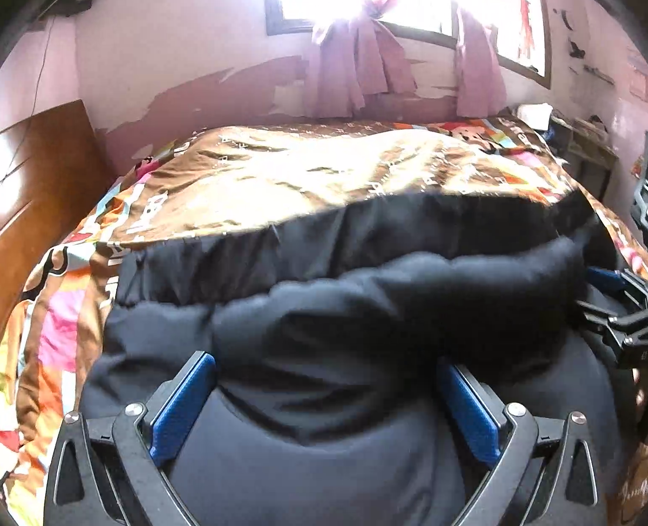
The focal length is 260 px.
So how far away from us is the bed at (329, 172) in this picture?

45.4 centimetres

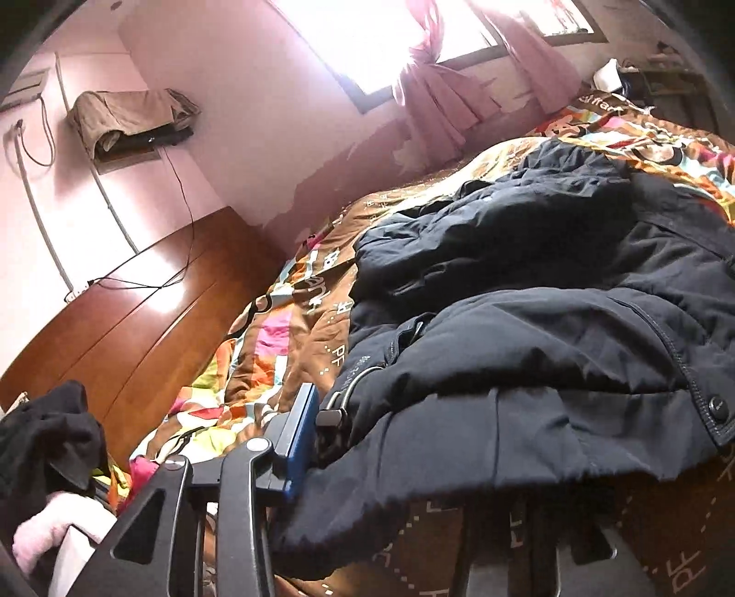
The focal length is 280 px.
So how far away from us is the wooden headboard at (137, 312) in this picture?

68.6 centimetres

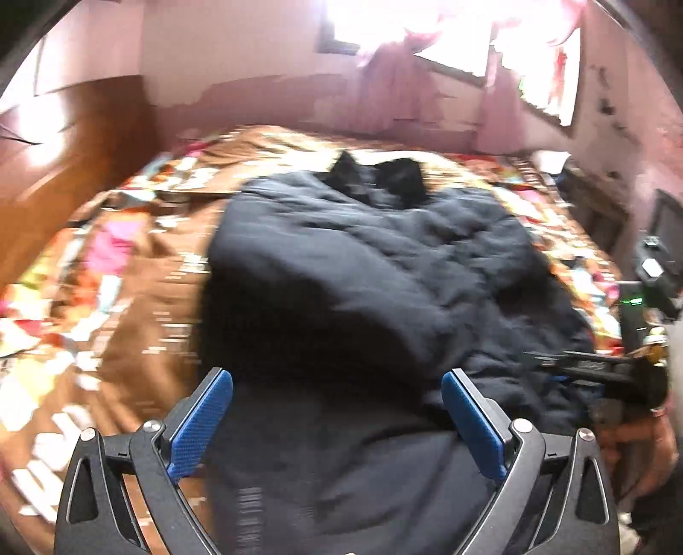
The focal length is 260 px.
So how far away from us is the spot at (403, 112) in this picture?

98.1 centimetres

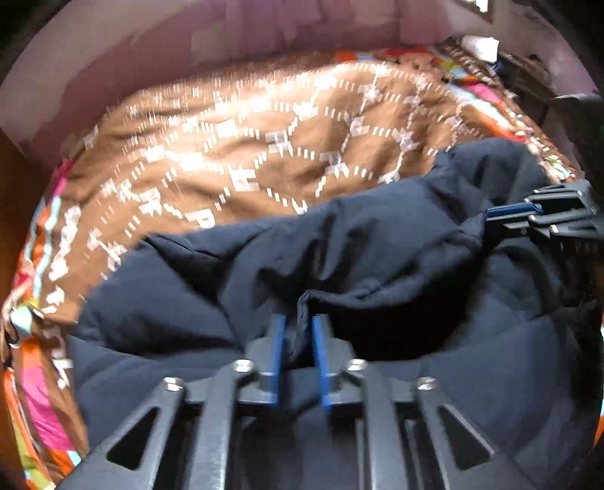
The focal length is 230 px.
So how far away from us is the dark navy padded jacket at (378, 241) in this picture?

12.8 centimetres

